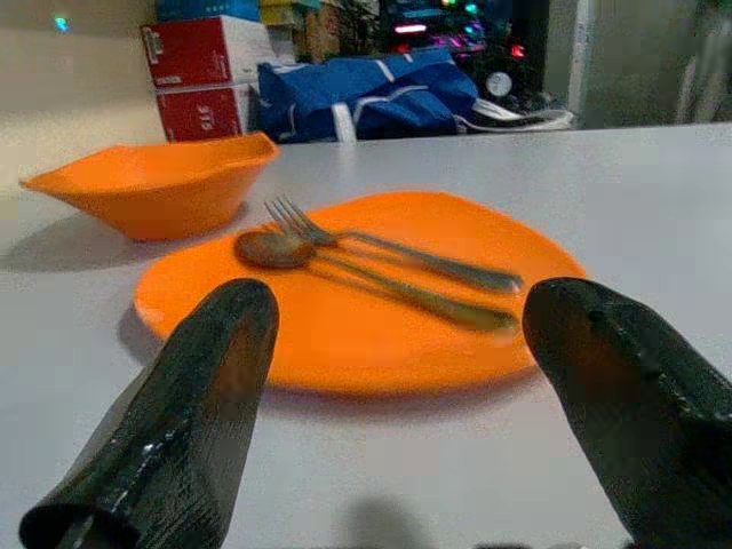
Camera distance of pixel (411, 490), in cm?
13.6 cm

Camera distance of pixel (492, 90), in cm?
91.4 cm

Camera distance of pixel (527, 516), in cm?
12.5 cm

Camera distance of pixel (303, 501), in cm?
13.5 cm

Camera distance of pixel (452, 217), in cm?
31.4 cm

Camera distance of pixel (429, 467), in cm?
14.3 cm

